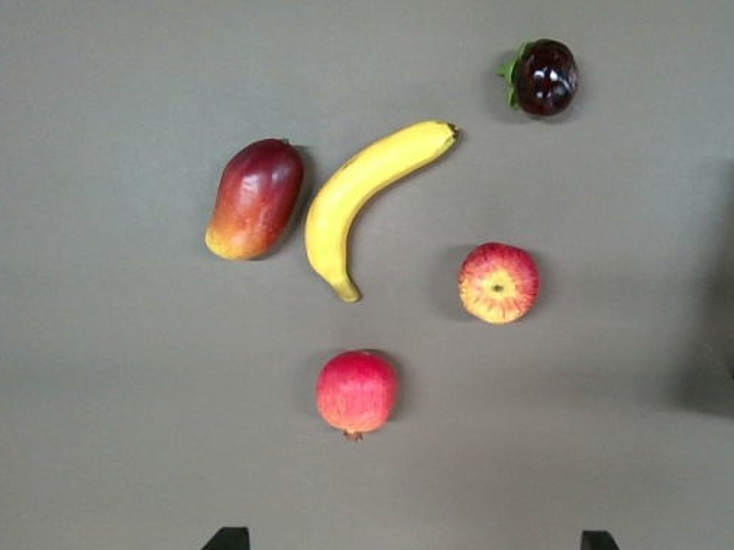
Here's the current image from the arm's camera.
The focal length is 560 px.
1. Ignoring the half of the frame that the apple near (x=498, y=280) is missing from, which half remains to look at, left or right?
right
2. Dragging a cursor across the photo from the left edge to the right edge, which would it pass first, the apple near (x=498, y=280) or the banana near (x=361, y=199)?
the banana
